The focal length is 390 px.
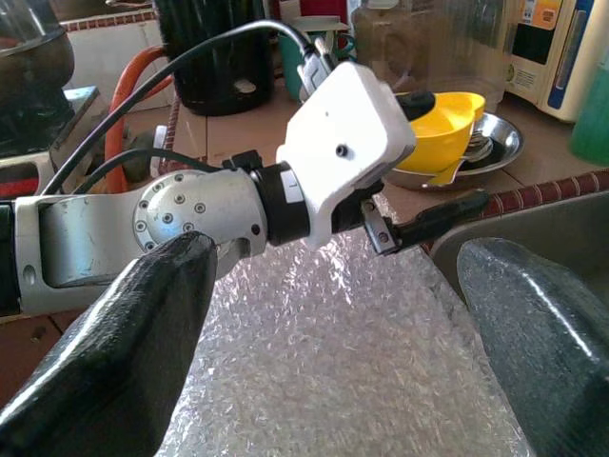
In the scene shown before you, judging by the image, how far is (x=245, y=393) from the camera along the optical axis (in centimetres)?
19.6

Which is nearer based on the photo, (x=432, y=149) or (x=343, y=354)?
(x=343, y=354)

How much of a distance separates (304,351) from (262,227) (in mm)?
73

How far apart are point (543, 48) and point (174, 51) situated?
0.445 meters

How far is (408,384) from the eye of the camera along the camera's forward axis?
0.605 feet

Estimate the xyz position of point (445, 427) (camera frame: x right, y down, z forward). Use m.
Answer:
(0.062, 0.091, 0.167)

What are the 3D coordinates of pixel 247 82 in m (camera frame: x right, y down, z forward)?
(-0.080, -0.195, 0.530)

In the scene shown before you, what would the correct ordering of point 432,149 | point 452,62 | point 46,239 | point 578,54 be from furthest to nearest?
point 452,62 > point 578,54 > point 432,149 > point 46,239

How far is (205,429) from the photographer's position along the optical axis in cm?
18.6

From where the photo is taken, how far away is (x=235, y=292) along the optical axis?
0.255 metres

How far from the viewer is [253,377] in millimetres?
203

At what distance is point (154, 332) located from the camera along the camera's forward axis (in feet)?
0.208

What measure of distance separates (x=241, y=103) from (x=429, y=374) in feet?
1.530

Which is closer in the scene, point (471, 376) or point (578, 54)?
point (471, 376)

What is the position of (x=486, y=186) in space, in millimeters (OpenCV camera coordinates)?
(166, -33, 347)

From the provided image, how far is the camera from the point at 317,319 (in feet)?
0.739

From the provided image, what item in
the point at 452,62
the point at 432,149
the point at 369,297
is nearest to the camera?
the point at 369,297

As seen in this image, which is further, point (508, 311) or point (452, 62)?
point (452, 62)

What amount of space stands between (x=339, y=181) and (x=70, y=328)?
130 mm

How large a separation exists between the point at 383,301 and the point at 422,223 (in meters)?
0.052

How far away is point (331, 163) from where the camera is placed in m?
0.177

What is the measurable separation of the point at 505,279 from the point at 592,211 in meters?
0.364

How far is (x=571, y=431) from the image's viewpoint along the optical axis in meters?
0.061
